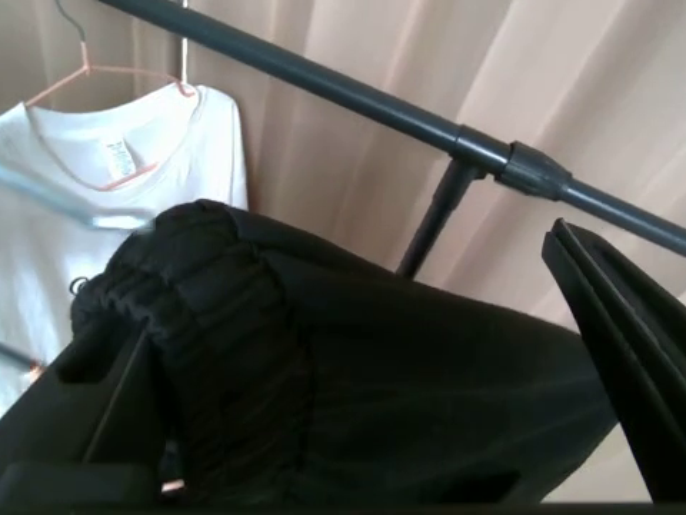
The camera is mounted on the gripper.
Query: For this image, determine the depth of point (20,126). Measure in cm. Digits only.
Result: 45.6
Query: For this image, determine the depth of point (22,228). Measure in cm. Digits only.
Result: 51.9
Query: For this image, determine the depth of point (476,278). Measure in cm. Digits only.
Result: 79.2
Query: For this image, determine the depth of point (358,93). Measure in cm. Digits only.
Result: 33.8
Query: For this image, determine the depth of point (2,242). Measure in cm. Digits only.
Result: 50.6
